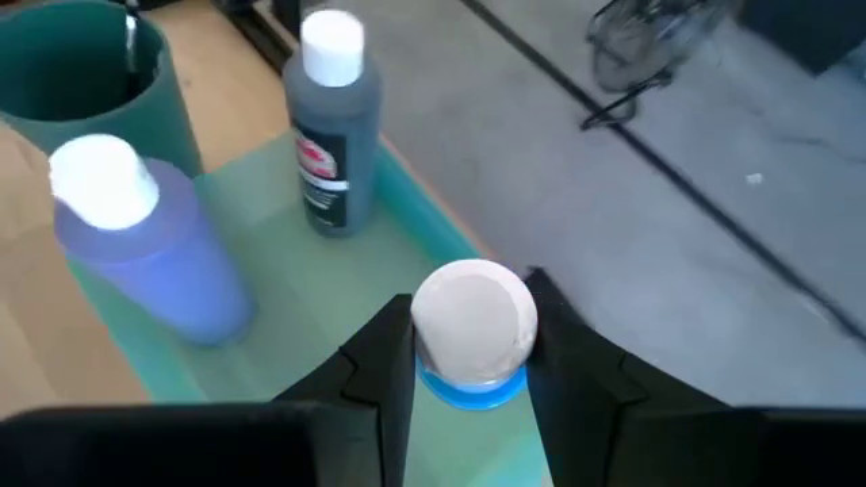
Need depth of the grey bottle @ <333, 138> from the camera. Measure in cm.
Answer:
22.5 centimeters.
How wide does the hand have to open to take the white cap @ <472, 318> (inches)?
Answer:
1.0 inches.
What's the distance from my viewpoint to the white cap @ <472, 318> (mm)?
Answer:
90 millimeters.
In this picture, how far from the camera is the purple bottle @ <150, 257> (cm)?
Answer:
16.7 centimeters.
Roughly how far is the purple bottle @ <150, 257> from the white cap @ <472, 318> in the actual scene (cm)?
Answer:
13.9 centimeters.
